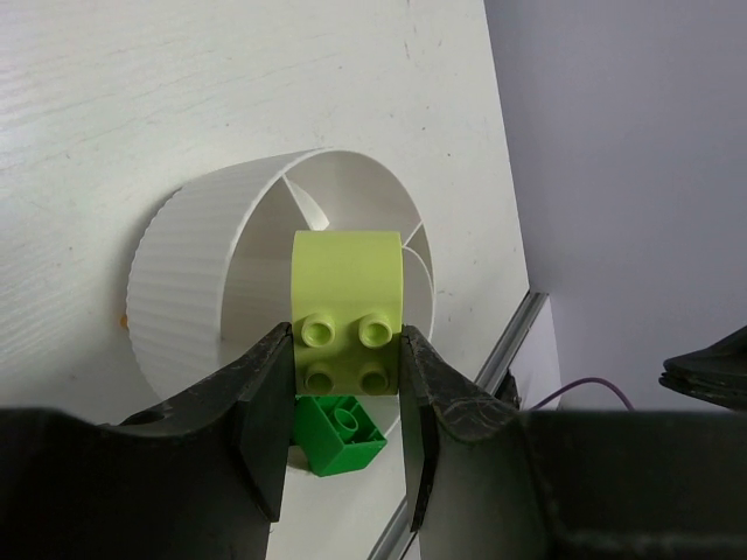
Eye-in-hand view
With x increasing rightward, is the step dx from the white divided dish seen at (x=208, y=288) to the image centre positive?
Yes

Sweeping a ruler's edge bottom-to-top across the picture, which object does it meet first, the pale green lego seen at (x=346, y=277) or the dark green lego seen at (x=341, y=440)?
The dark green lego

